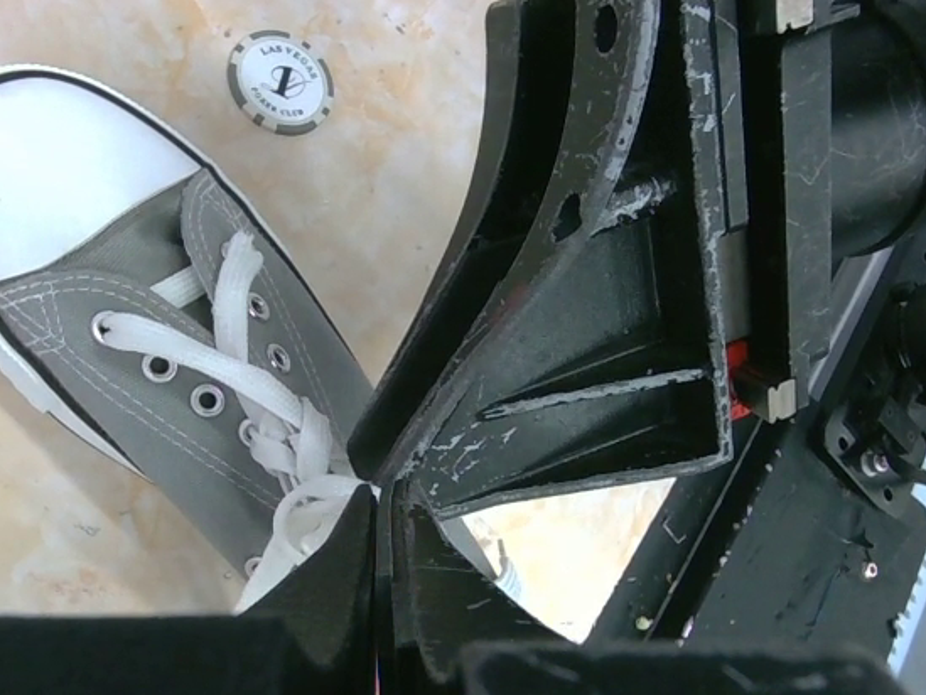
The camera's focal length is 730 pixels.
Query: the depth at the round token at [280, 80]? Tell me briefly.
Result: 27.0 centimeters.
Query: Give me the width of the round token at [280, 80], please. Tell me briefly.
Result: 4.0 centimeters or so.
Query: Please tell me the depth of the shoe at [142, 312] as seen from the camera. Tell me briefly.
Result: Roughly 19.6 centimeters.
